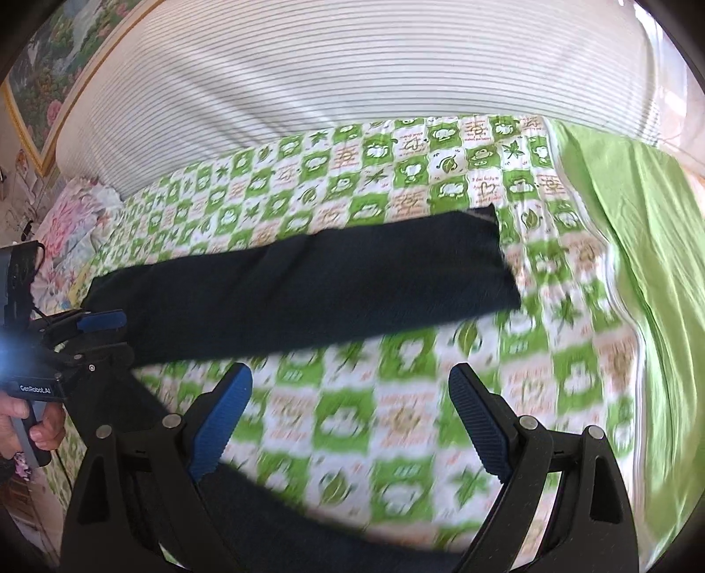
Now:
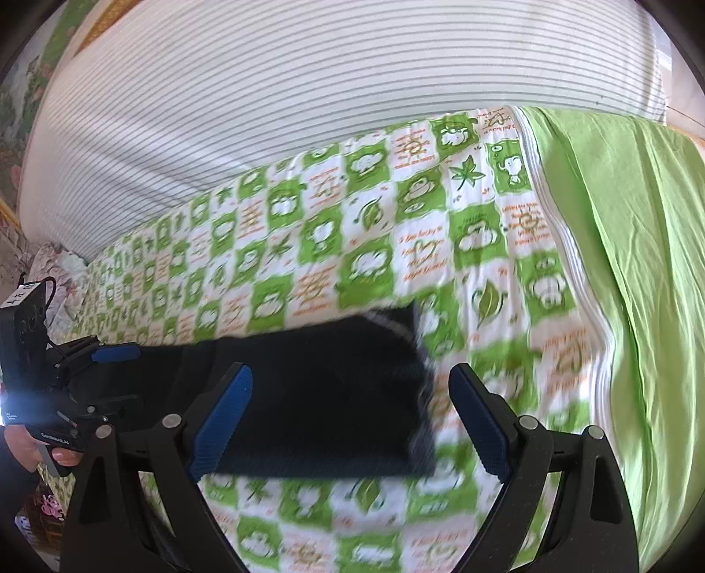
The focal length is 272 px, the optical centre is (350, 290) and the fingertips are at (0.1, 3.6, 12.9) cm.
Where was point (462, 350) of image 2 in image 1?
[519, 243]
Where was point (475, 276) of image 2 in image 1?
[521, 206]
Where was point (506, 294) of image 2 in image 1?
[541, 217]
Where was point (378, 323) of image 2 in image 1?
[469, 214]
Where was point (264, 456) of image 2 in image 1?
[372, 311]
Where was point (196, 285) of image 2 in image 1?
[279, 202]
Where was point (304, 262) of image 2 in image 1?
[397, 186]
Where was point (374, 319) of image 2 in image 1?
[467, 212]
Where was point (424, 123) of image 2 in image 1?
[484, 116]
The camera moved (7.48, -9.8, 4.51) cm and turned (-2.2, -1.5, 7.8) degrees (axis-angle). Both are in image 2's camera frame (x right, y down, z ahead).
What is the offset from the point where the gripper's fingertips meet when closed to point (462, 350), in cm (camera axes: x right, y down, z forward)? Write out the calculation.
Same point in image 1: (519, 243)
Lens distortion: too large to triangulate
Estimated depth ≈ 13.8 cm
Right of the camera ≈ 6.2 cm
Down from the camera ≈ 3.3 cm
Offset = (right, down, depth) − fingertips = (6.2, 3.3, 13.8) − (0.1, 3.6, 12.9) = (6.1, -0.3, 0.9) cm
Between the fingers? no
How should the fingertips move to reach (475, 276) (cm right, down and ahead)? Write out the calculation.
Same point in image 1: (521, 206)
Lens distortion: too large to triangulate
Estimated depth ≈ 15.2 cm
Right of the camera ≈ 7.6 cm
Down from the camera ≈ -0.8 cm
Offset = (right, down, depth) − fingertips = (7.6, -0.8, 15.2) − (0.1, 3.6, 12.9) = (7.5, -4.4, 2.3) cm
Between the fingers? no
